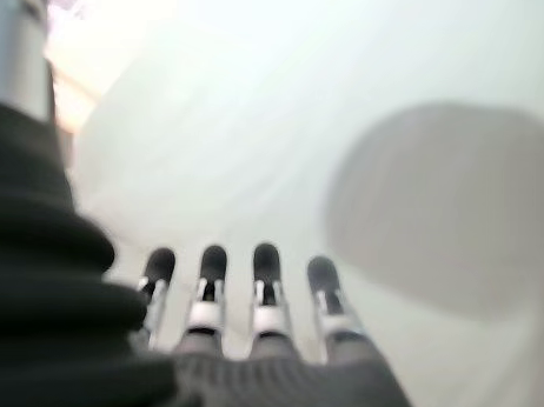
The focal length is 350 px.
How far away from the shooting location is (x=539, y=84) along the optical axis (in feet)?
0.977

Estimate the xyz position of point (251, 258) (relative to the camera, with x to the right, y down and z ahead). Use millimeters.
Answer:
(-22, 57, 363)

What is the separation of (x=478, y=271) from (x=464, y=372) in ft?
0.243

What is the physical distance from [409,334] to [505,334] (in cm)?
6.1

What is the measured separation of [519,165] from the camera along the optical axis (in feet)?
0.940

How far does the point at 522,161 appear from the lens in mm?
287

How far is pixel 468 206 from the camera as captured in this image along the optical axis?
291 mm

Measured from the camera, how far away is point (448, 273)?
11.18 inches

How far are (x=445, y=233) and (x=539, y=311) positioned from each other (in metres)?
0.077

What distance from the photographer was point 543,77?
0.979ft

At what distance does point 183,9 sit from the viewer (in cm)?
71.5

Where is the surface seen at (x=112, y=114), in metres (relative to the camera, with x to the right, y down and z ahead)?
(-0.358, -0.200, 0.762)

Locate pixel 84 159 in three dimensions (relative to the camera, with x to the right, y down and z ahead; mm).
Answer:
(-431, -103, 766)

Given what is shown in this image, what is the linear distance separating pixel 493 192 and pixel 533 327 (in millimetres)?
98

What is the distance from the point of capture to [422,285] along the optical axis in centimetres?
28.8

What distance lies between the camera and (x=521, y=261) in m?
0.273
